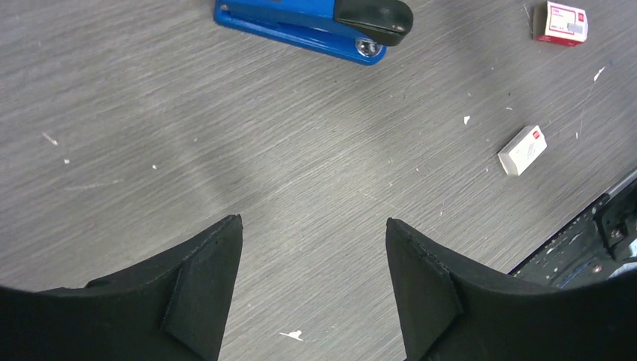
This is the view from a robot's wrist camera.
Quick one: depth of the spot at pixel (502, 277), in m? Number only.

0.077

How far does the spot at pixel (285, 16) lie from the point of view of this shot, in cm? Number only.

24.0

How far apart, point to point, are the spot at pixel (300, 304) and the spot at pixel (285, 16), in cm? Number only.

23.9

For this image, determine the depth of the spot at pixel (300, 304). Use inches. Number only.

11.6

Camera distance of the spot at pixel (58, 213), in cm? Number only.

22.5

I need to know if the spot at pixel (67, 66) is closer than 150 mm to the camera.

No

